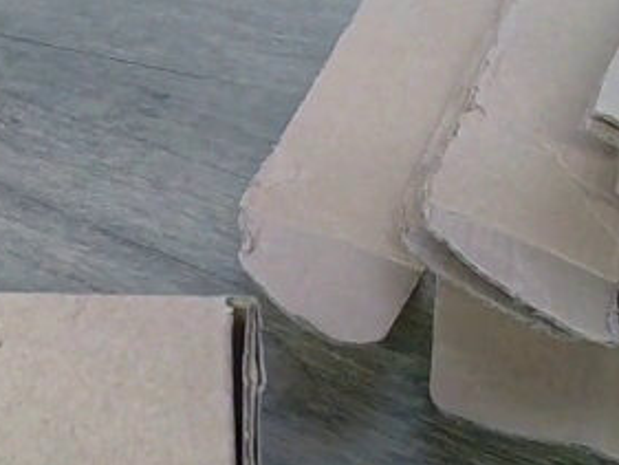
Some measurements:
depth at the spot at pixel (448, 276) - 217 millimetres
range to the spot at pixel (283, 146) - 283 millimetres
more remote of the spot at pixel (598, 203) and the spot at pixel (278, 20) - the spot at pixel (278, 20)
